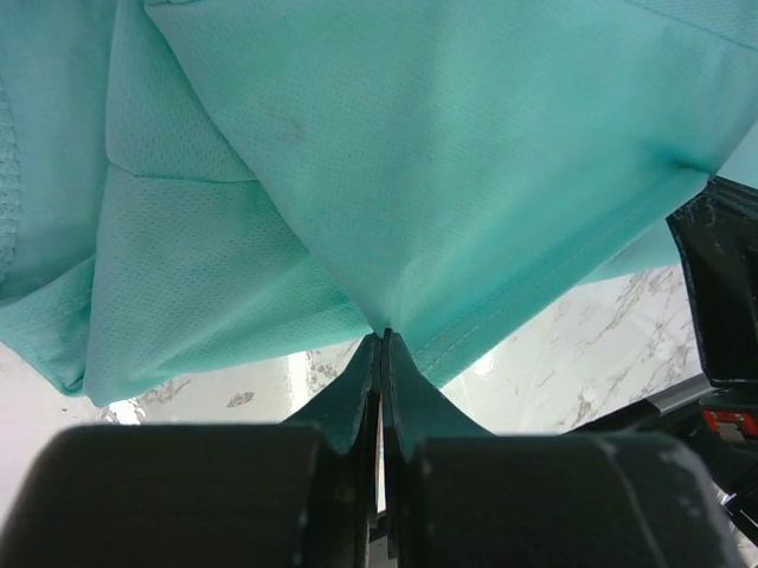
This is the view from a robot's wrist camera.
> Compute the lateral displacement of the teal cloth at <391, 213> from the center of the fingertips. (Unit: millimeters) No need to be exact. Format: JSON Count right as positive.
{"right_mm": 3}
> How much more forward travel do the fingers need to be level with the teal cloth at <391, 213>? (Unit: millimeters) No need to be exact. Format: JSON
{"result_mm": 26}
